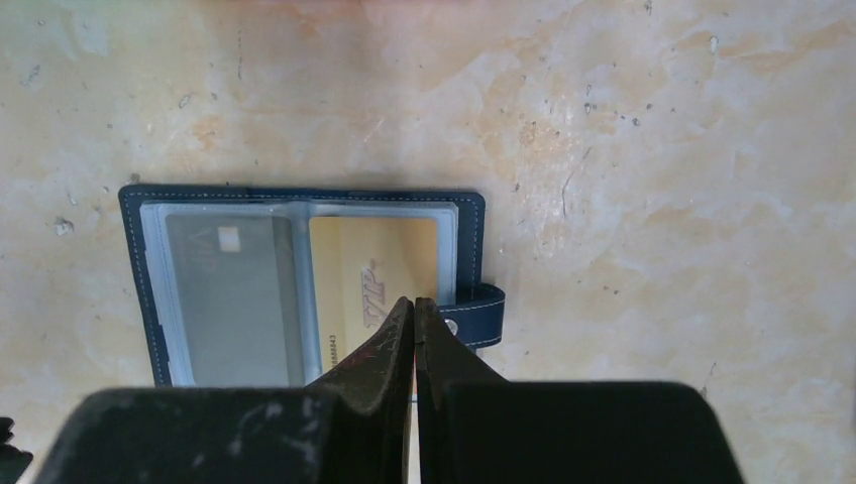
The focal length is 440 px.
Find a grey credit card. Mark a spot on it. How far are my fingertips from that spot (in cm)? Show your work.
Where the fingertips would meet: pixel (416, 305), depth ≈ 14.9 cm
Grey credit card: pixel (233, 249), depth ≈ 18.7 cm
Ahead = object depth − fingertip depth = 18.7 − 14.9 = 3.8 cm
Right of the fingertips ≈ -8.0 cm
Down from the fingertips ≈ -1.8 cm
Distance = √(ahead² + right² + down²) = √(3.8² + (-8.0)² + (-1.8)²) = 9.0 cm
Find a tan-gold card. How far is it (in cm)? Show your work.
Location: (372, 251)
Opposite edges: (315, 294), (436, 284)
Apparent size = √((436 − 315)² + (294 − 284)²) = 121 px
Actual size ≈ 5.4 cm
Distance = focal length × actual size / apparent size = 440 × 5.4 / 121 = 19.6 cm
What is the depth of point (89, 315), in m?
0.210
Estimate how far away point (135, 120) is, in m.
0.182
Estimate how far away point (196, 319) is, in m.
0.198
